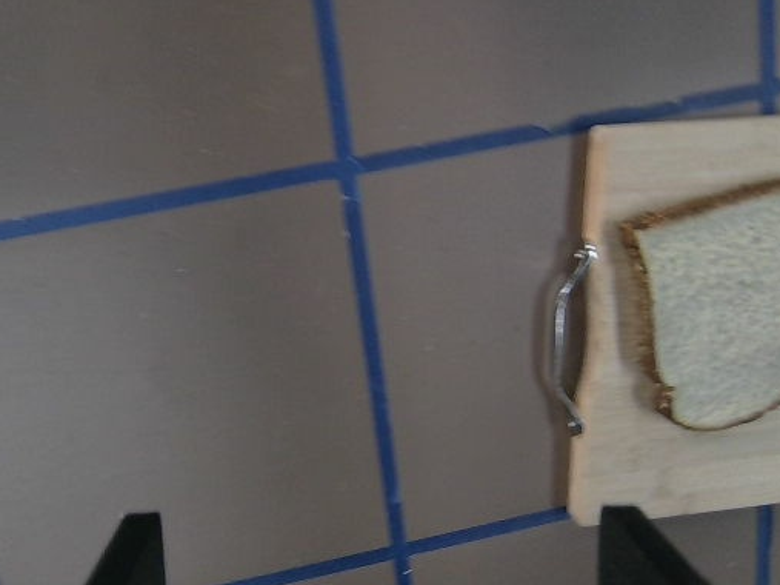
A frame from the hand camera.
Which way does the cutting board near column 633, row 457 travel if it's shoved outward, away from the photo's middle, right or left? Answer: Right
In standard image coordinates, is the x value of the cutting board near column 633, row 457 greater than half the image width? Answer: Yes
